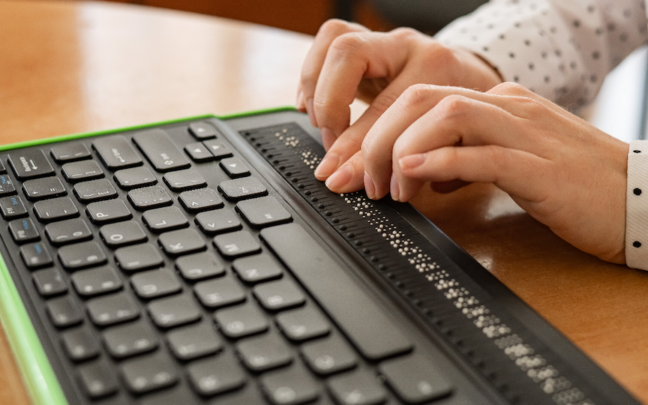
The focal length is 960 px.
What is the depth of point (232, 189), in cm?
38.2
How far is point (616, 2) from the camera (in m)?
0.57
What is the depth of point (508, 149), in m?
0.37
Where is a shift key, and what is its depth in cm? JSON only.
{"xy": [160, 150], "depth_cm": 40.9}
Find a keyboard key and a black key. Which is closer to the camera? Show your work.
Keyboard key: at (217, 375), depth ≈ 29.3 cm
Black key: at (340, 295), depth ≈ 32.8 cm
Compare the depths: 29.3 < 32.8
Closer: keyboard key
